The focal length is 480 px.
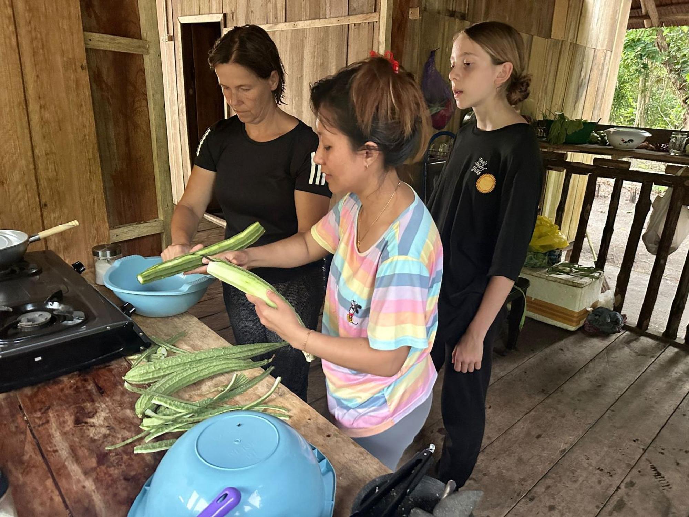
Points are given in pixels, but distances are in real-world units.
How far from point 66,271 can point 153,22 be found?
5.34 ft

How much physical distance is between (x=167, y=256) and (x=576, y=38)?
5.75 meters

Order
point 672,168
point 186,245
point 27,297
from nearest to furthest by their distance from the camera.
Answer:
point 27,297 < point 186,245 < point 672,168

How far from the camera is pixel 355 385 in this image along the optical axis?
4.78ft

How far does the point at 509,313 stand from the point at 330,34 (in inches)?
115

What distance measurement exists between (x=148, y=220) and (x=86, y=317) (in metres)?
1.67

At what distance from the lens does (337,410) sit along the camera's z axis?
152cm

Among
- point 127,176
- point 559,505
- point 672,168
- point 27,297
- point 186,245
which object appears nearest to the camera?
point 27,297

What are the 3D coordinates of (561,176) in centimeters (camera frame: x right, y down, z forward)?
(273, -103, 602)

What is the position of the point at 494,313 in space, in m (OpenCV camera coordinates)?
(0.61, 0.22, 1.94)

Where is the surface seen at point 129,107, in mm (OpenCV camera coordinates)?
(-1245, -878, 2766)

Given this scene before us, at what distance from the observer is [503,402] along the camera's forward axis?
3207 millimetres

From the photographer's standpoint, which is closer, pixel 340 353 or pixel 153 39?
pixel 340 353

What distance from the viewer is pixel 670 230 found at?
3938mm

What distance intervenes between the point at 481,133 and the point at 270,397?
54.0 inches

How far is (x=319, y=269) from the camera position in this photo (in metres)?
2.23

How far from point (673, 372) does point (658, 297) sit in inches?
76.0

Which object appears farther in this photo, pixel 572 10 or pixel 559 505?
pixel 572 10

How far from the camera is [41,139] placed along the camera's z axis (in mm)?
2299

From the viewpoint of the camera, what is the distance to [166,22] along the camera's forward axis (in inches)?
267

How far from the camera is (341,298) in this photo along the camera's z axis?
57.8 inches

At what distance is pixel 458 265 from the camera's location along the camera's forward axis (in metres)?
2.02
